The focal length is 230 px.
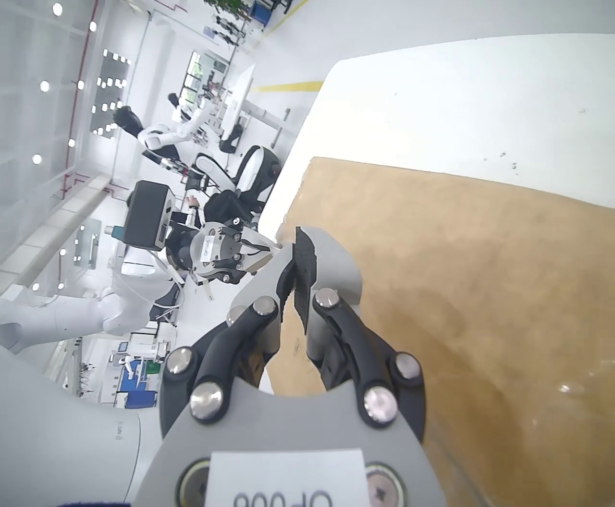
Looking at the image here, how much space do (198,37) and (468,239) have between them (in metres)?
7.615

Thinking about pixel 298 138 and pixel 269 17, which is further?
pixel 269 17

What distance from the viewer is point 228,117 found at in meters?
2.109

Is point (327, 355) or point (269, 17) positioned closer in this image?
point (327, 355)

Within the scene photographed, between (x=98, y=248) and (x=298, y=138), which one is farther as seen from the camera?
(x=98, y=248)

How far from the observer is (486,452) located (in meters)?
0.085

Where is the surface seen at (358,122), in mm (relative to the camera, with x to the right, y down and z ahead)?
(129, -270, 493)

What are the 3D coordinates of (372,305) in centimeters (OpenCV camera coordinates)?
(4.9, 4.0, 15.2)

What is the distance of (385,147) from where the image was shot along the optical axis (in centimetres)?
40.5

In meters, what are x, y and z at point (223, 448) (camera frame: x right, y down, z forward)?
(-0.017, 0.045, 0.048)

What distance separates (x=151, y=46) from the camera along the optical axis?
4992mm

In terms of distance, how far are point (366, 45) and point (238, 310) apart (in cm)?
221.1

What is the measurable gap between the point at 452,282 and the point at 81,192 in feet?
25.024

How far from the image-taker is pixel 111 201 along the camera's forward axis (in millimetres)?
5659

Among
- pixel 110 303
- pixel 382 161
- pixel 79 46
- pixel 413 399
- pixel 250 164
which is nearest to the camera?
pixel 413 399

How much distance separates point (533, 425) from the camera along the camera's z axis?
2.97 inches

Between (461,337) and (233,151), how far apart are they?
4431 millimetres

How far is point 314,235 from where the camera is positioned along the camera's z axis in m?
0.112

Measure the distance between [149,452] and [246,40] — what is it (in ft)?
23.178

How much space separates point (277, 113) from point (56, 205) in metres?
5.695

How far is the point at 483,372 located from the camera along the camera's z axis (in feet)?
0.308

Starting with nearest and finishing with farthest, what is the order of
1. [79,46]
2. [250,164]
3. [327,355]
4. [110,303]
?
[327,355] → [110,303] → [250,164] → [79,46]

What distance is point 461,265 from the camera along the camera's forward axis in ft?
0.365
